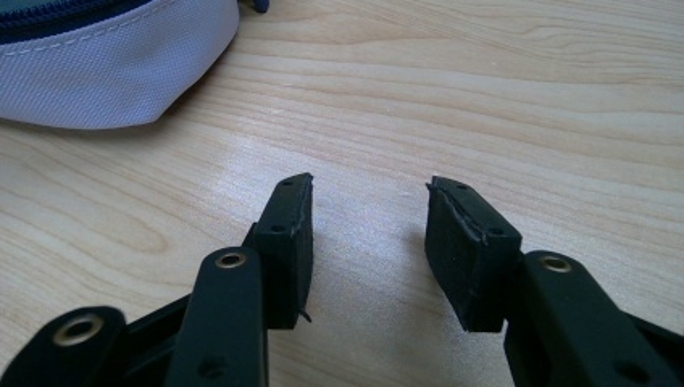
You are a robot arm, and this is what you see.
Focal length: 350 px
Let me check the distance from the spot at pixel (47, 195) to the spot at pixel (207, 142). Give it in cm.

about 5.5 cm

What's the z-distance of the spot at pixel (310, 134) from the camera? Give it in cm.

about 13.3 cm

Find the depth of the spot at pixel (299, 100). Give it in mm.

about 142 mm

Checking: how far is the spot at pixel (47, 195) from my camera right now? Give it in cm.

about 11.8 cm

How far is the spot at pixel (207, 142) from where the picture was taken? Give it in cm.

about 13.1 cm

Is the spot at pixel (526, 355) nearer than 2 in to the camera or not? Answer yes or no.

no

